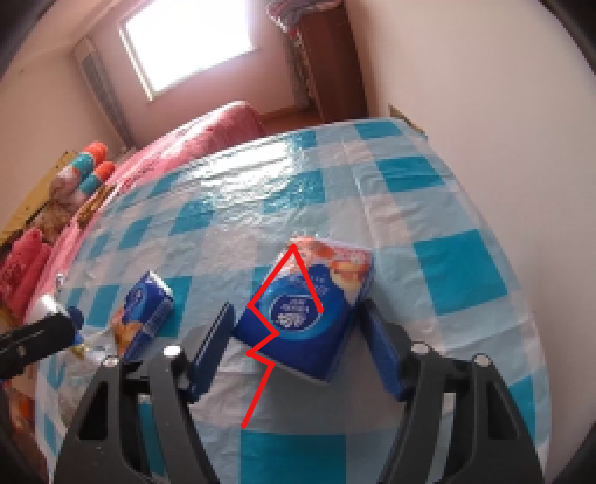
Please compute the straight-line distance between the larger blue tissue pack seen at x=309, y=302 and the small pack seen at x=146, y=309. 129 mm
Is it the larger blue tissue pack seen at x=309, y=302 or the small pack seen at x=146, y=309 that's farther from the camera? the small pack
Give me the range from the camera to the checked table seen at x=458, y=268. 123 mm
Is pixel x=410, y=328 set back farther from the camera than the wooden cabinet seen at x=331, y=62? no
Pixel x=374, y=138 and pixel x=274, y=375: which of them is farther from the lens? pixel x=374, y=138
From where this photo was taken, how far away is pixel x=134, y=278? 195 mm
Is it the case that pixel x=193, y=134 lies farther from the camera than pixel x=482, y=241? yes
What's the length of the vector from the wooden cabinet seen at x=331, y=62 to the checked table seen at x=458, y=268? 1466 mm
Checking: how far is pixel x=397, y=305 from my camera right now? 121 mm
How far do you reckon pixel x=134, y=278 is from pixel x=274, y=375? 184 mm
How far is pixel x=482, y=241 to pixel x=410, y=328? 89 mm
